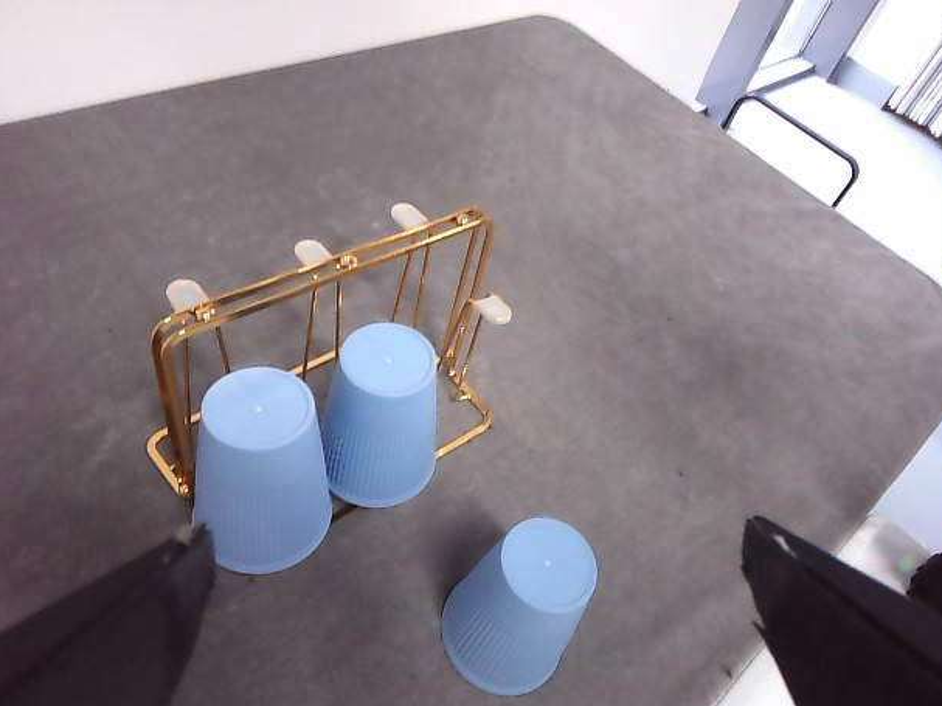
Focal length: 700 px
from the fingertips, is the desk cup under 10 cm away
Return a boolean. -> false
